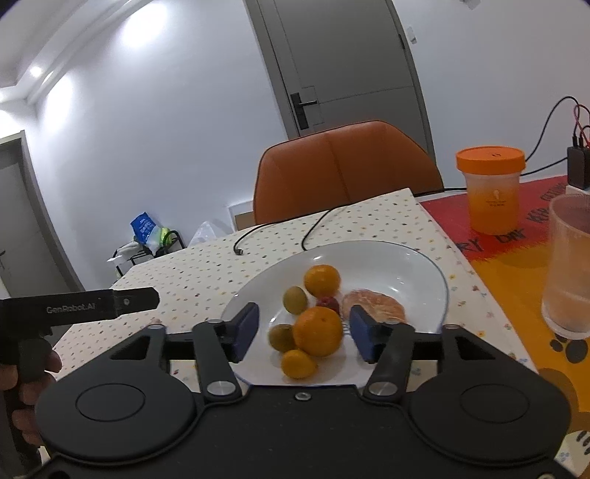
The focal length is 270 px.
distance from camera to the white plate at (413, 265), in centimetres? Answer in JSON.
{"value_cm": 26}
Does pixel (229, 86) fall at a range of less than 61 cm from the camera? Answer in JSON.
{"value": false}
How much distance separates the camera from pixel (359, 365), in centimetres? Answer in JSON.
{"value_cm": 20}
